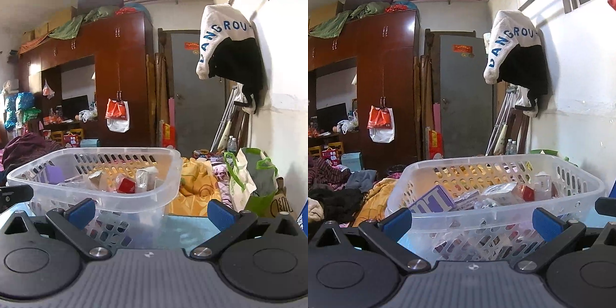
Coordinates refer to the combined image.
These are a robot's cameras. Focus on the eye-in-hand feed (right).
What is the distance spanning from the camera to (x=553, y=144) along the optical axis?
1.206 m

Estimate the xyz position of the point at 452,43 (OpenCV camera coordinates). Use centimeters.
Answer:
(-15.6, -159.7, 233.8)

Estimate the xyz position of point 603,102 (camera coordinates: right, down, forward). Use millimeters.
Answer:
(685, -266, 695)

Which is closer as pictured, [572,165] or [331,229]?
[331,229]

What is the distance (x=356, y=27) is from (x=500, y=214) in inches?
111.67

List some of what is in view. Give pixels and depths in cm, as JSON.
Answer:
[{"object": "basket", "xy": [522, 216], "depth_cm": 17.1}]

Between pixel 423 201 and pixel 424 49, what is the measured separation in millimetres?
2830

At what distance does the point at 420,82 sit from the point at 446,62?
461mm

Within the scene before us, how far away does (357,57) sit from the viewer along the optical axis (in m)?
1.923

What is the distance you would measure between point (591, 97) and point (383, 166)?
234.5 cm

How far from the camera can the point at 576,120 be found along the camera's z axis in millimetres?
932

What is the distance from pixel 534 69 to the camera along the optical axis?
114.7cm

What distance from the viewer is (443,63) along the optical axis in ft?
7.864

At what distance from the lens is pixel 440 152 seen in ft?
8.443

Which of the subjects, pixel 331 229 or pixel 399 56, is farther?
pixel 399 56

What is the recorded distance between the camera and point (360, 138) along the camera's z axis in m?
2.189

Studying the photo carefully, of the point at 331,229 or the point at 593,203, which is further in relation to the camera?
the point at 593,203

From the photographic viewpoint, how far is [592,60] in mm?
710
